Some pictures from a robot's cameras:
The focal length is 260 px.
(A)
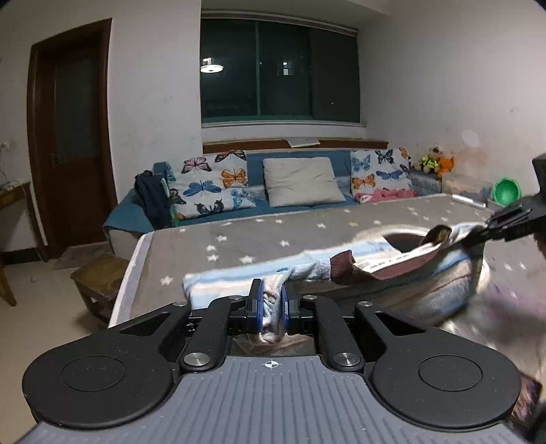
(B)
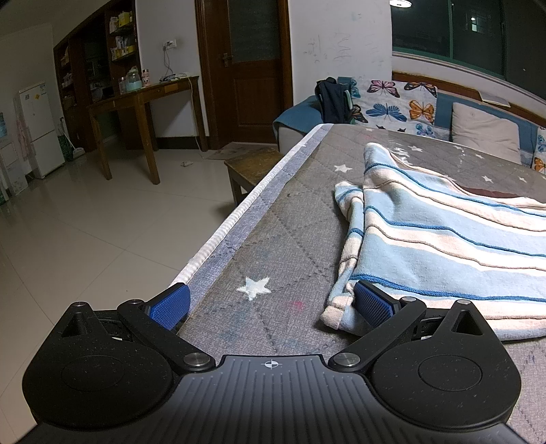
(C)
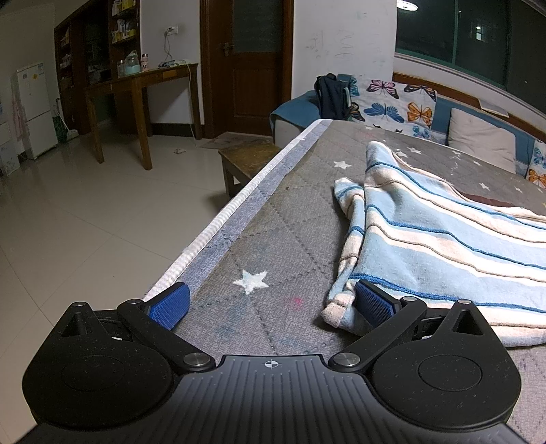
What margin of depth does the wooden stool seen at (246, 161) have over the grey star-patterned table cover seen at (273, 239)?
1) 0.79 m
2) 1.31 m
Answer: 1)
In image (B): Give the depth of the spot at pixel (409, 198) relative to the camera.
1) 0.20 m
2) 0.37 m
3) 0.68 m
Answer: 1)
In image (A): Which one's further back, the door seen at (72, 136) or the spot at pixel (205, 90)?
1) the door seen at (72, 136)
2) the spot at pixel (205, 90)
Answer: 2)
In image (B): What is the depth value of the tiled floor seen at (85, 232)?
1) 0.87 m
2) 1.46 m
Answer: 2)
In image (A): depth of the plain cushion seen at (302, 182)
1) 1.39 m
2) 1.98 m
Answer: 2)
